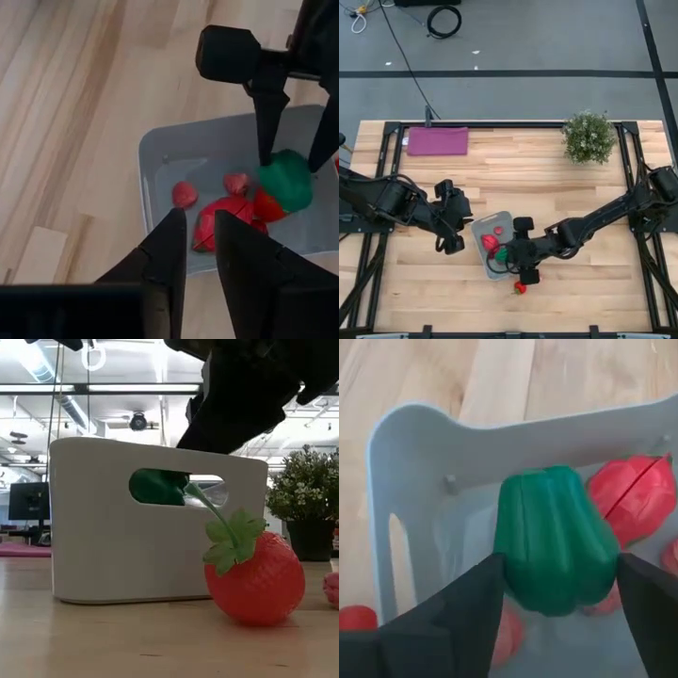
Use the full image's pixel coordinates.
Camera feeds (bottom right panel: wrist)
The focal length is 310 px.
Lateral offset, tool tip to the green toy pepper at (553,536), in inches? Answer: left by 0.2 inches
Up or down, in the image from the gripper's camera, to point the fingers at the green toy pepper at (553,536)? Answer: up
